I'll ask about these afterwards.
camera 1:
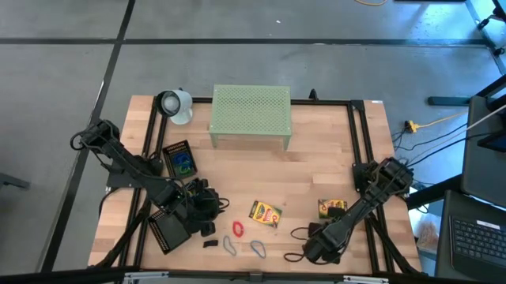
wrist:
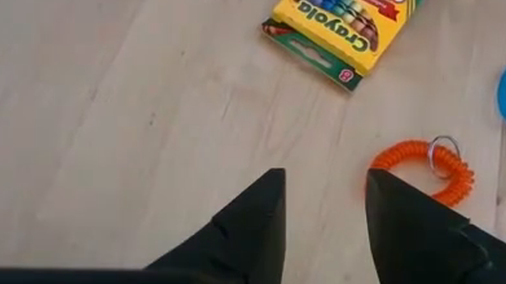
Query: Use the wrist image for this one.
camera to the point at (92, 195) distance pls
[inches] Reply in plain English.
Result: It's about 9.0 inches away.
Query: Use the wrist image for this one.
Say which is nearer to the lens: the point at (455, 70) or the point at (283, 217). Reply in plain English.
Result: the point at (283, 217)
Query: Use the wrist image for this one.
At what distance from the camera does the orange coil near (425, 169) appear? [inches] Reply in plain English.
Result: Around 9.1 inches.
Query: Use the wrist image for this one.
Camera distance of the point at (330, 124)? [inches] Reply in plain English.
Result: It's about 9.5 inches away.
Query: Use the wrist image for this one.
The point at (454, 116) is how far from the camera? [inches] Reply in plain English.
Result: The depth is 9.6 inches.
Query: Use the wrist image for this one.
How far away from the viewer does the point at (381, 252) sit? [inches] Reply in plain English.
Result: The point at (381, 252) sits about 3.6 inches away.
